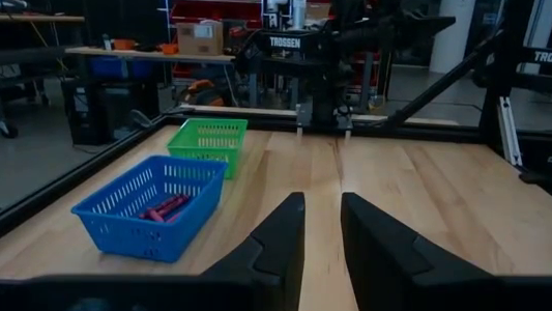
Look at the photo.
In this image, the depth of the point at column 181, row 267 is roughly 351 millimeters.
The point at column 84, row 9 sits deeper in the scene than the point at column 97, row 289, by 3574 millimeters.
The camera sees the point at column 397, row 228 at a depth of 76 millimeters.
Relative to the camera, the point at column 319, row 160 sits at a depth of 614 millimeters.
